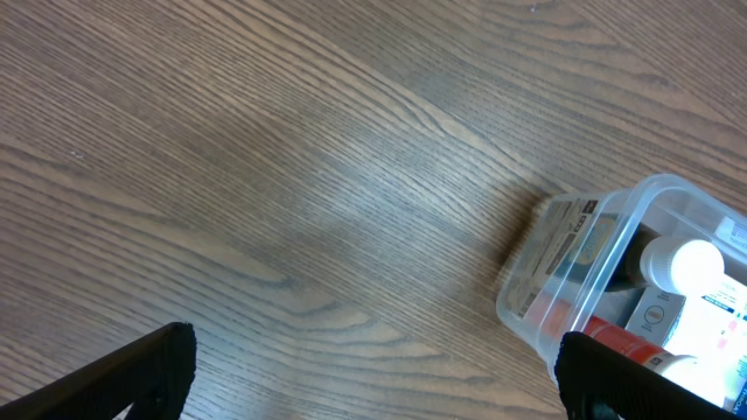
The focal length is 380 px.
- What advance is still needed to bring the fingertips level with the white ribbed cap at x=681, y=260 (mm)? Roughly is fine. Tell me briefly.
- Around 87 mm forward.
- What left-right shift would put the TCP in line with the white ribbed cap at x=681, y=260 (mm)? Roughly is fine. Tell me briefly.
- Roughly 153 mm right.
- How far would the fingers have to move in a straight line to touch the container at x=556, y=274 (mm)? Roughly is fine. Tell me briefly.
- Looks like 175 mm.
